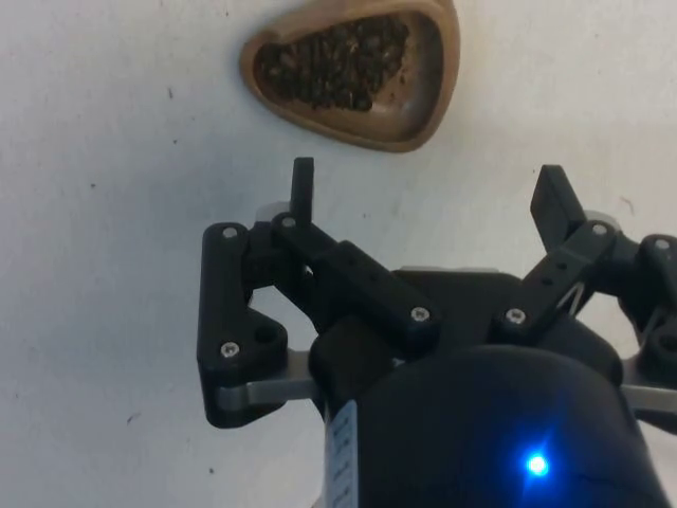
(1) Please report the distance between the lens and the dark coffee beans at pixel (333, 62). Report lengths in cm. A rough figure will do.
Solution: That's 30 cm.
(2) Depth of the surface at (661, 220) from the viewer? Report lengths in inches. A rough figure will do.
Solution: Close to 14 in.
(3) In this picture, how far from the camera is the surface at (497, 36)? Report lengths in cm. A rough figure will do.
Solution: The surface at (497, 36) sits about 30 cm away.
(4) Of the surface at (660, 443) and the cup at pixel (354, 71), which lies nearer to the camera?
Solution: The cup at pixel (354, 71), I think.
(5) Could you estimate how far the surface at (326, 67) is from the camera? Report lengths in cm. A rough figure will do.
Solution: The depth is 30 cm.
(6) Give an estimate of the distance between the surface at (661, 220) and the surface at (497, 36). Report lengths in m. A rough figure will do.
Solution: 0.15 m or so.
